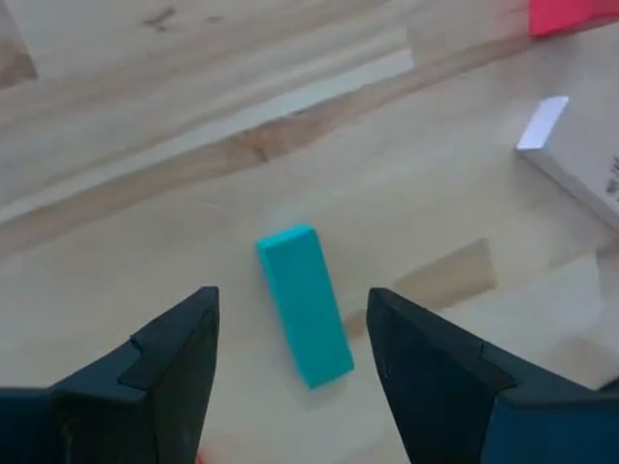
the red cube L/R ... right
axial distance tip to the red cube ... 4.3 inches
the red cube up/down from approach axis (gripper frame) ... up: 3.3 inches
